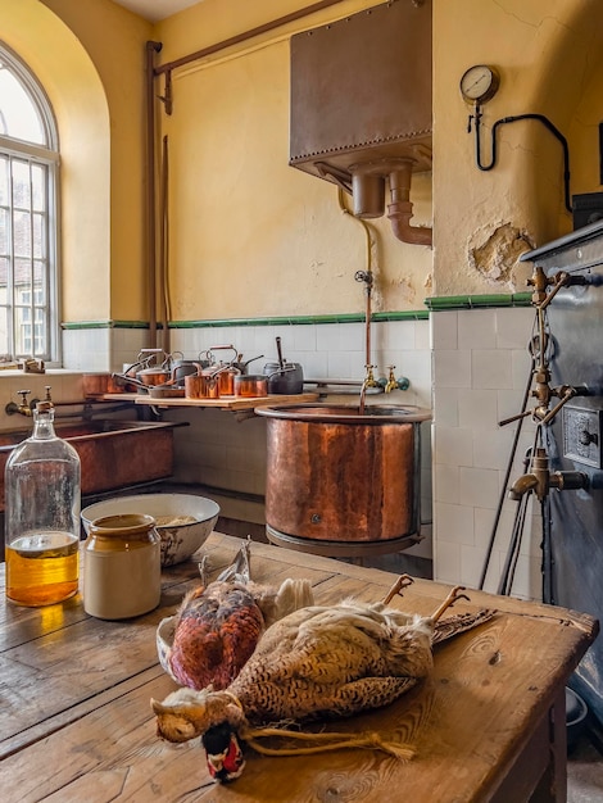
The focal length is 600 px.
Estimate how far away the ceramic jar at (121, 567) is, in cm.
88.7
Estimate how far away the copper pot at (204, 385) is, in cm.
323.8
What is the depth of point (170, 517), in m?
1.176
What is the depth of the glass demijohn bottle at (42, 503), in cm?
102.1
